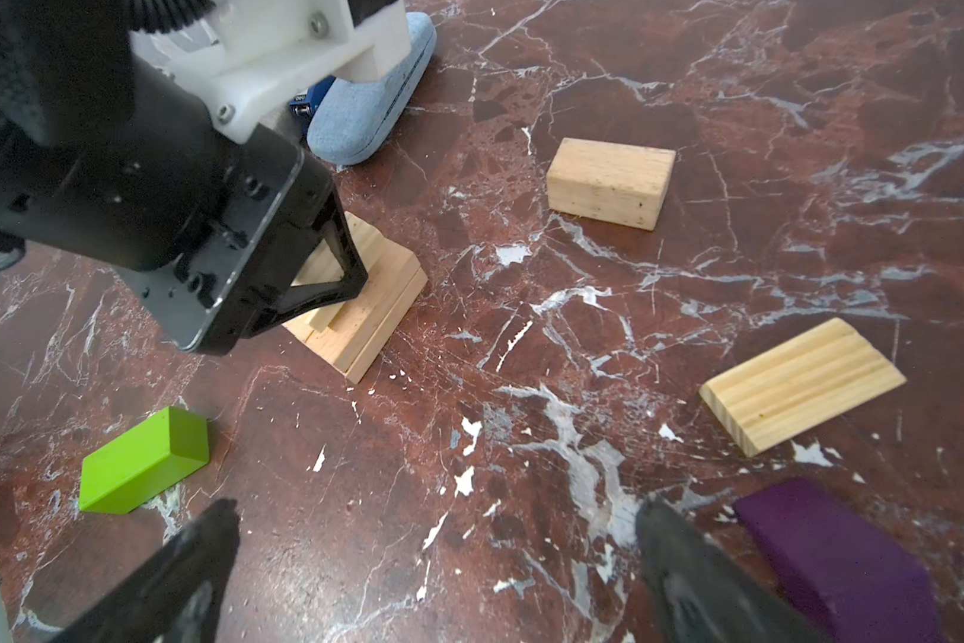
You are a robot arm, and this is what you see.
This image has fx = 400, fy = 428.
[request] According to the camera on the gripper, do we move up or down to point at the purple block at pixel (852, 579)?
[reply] Needs to go down.
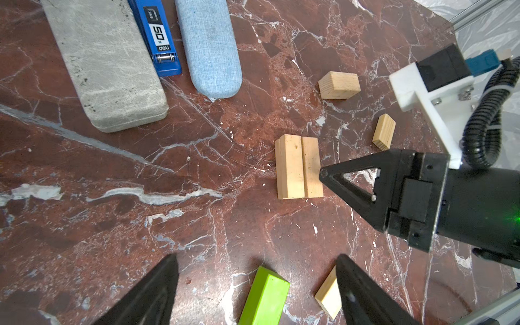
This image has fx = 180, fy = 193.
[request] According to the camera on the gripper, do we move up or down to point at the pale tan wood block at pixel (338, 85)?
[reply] Needs to go up.
